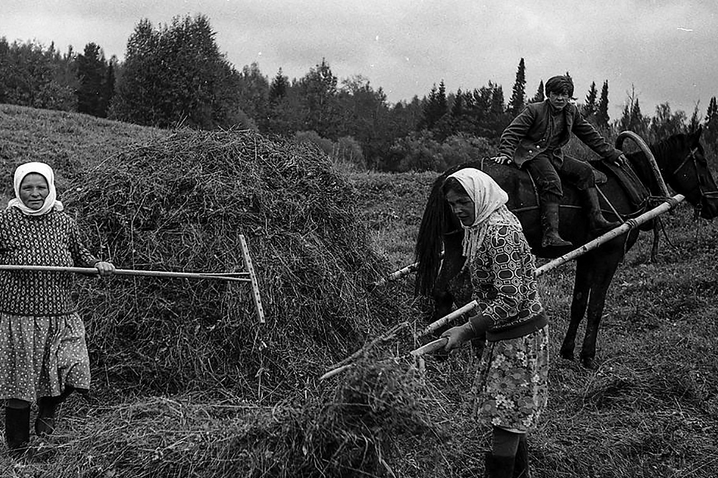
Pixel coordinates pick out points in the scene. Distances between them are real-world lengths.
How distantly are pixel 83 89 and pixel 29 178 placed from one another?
49620mm

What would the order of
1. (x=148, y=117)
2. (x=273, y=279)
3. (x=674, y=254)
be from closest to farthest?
(x=273, y=279) → (x=674, y=254) → (x=148, y=117)

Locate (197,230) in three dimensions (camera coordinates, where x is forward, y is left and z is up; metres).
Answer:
(5.48, 1.27, 0.07)

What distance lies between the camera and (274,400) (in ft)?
16.6

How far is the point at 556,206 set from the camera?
21.3 feet

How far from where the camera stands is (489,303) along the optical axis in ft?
12.0

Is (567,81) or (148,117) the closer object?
(567,81)

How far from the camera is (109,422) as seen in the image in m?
4.05

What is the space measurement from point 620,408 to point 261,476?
10.7 feet

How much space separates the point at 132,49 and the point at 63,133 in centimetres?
1692

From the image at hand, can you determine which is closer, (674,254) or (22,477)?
(22,477)

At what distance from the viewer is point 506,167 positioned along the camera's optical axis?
6.56 meters

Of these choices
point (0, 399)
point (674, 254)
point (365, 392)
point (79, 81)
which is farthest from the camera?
point (79, 81)

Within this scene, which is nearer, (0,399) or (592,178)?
(0,399)

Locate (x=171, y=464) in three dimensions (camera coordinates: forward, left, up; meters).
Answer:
(3.30, 0.88, -1.07)

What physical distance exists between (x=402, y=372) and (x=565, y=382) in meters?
3.50

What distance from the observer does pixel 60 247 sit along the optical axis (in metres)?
4.18

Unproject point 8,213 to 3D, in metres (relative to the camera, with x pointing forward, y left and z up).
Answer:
(4.06, 2.06, 0.15)

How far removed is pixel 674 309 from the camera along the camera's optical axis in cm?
803

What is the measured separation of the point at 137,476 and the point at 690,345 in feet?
17.2

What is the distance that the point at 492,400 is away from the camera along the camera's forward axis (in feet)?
11.8

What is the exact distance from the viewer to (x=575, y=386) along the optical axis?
581cm

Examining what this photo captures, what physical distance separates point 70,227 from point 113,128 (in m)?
19.0
